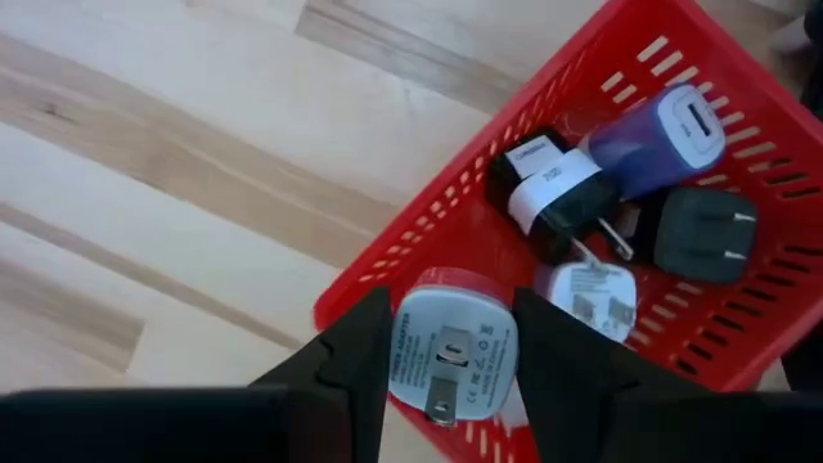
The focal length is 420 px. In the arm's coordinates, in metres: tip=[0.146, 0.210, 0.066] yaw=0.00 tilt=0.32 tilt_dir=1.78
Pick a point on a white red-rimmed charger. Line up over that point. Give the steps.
White red-rimmed charger: pixel (450, 349)
Spot straight below the gripper: (452, 305)
Gap right in the image: about -0.001 m
Gap up in the image: about -0.006 m
Image right, in the arm's axes = (cos(yaw), sin(yaw)) = (cos(0.00), sin(0.00)) = (1.000, 0.000)
Image up, in the arm's axes = (-sin(yaw), cos(yaw)) = (0.000, 1.000)
Move = gap right * image right + gap up * image up = -0.001 * (1.000, 0.000) + (-0.006) * (0.000, 1.000) = (-0.001, -0.006) m
Goal = tip + move = (0.146, 0.210) + (-0.001, -0.006) = (0.145, 0.204) m
Distance to move = sqrt((-0.001)^2 + (-0.006)^2) = 0.006 m
Lined up before the move (within 0.02 m)? 0.006 < 0.02, so yes
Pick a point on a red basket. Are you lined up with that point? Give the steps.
Red basket: pixel (720, 329)
Spot straight below the gripper: (452, 305)
Gap right in the image: about 0.094 m
Gap up in the image: about -0.016 m
Image right, in the arm's axes = (cos(yaw), sin(yaw)) = (cos(0.00), sin(0.00)) = (1.000, 0.000)
Image up, in the arm's axes = (-sin(yaw), cos(yaw)) = (0.000, 1.000)
Move = gap right * image right + gap up * image up = 0.094 * (1.000, 0.000) + (-0.016) * (0.000, 1.000) = (0.094, -0.016) m
Goal = tip + move = (0.146, 0.210) + (0.094, -0.016) = (0.240, 0.194) m
Distance to move = sqrt(0.094^2 + (-0.016)^2) = 0.095 m
Lined up (within 0.02 m)? 0.095 >= 0.02, so no
